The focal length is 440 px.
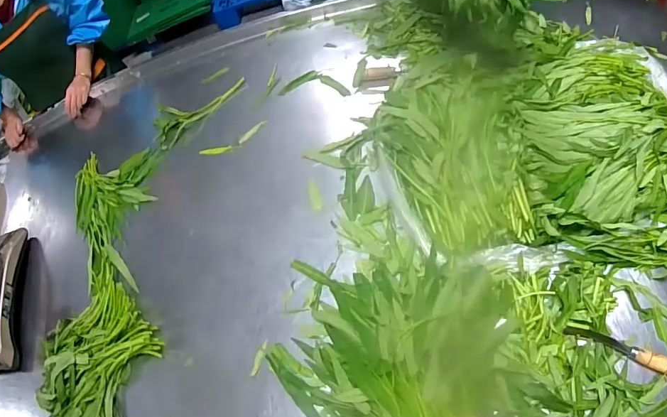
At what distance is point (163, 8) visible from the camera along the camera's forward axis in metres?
2.388

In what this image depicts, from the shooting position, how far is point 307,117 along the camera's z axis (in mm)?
894

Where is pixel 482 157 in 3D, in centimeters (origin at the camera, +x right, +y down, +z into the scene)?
(21.9, -7.6, 61.7)

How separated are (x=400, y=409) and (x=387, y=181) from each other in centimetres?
38.1

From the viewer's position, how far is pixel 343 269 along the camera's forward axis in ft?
2.313

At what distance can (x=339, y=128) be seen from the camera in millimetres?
853

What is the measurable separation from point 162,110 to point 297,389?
74.2cm

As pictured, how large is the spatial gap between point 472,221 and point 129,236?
0.700 m

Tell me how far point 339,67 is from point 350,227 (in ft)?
1.262

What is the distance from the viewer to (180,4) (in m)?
2.335

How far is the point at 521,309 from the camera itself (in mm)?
563

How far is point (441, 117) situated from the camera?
67.5cm

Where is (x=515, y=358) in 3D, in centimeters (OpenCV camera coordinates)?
(23.3, 20.7, 52.7)

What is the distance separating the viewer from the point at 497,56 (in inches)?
28.15

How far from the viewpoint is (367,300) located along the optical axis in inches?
25.12

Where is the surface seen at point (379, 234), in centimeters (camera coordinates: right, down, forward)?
(7.6, 4.3, 71.7)
